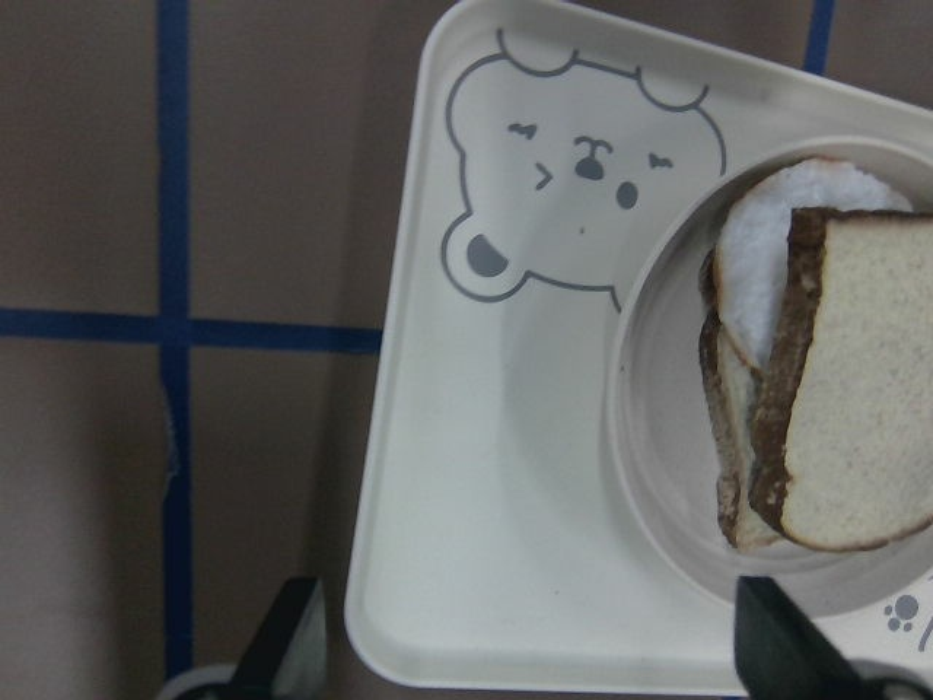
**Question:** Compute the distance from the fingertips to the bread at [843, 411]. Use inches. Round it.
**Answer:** Measured from the fingertips, the bread at [843, 411] is 6 in away.

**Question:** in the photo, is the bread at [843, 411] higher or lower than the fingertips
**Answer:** The bread at [843, 411] is higher in the photo.

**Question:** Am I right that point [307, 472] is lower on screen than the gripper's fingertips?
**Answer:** No.

